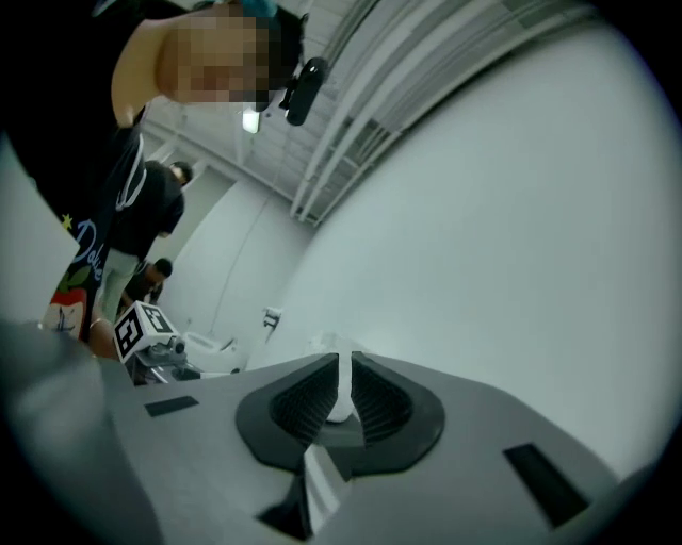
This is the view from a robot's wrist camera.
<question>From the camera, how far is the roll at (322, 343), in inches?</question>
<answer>About 8 inches.</answer>
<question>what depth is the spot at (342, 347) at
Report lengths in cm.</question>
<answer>About 19 centimetres.</answer>
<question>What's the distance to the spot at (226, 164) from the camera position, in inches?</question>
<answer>About 83 inches.</answer>
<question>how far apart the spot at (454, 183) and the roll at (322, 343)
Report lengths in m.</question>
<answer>About 0.41 metres.</answer>
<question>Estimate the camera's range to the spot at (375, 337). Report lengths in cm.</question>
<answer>About 28 centimetres.</answer>
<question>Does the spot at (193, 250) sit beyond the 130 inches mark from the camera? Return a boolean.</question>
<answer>False</answer>
